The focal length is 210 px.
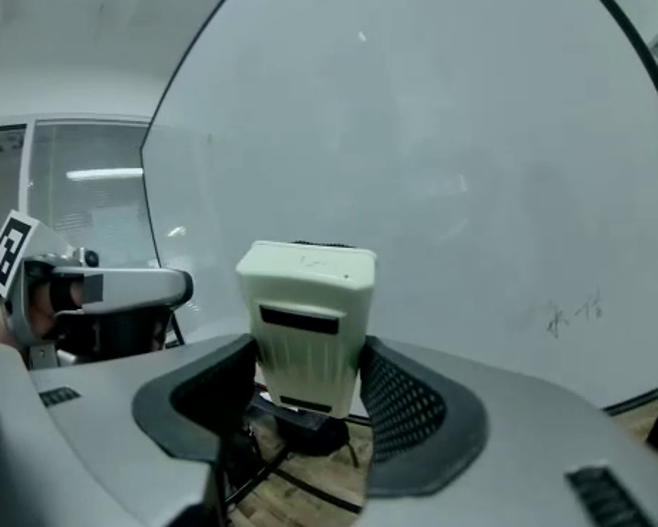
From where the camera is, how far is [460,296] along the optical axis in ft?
0.718

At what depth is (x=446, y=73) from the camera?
149mm

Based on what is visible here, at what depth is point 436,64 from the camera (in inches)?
5.88

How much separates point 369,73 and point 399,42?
4.9 cm

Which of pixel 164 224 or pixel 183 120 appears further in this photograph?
pixel 164 224

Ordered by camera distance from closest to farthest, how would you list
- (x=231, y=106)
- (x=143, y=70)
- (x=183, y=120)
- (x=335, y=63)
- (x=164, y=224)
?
(x=335, y=63), (x=231, y=106), (x=183, y=120), (x=164, y=224), (x=143, y=70)

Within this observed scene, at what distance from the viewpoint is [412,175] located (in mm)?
203

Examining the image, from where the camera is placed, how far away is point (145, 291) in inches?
4.58

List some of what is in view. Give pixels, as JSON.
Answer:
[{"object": "scribble", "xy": [574, 316]}, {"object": "eraser", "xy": [306, 322]}]

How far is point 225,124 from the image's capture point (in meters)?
0.315

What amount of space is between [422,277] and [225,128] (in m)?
0.399

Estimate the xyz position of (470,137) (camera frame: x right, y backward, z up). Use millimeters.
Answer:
(136, -163, 114)

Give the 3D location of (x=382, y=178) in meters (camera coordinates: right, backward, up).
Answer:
(0.059, -0.219, 0.090)

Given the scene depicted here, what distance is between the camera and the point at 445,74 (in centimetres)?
15.0

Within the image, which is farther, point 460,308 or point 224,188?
point 224,188

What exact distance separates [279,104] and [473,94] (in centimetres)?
24.3

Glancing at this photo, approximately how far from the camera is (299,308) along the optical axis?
0.086 m

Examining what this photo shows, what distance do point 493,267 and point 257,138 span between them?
1.163ft
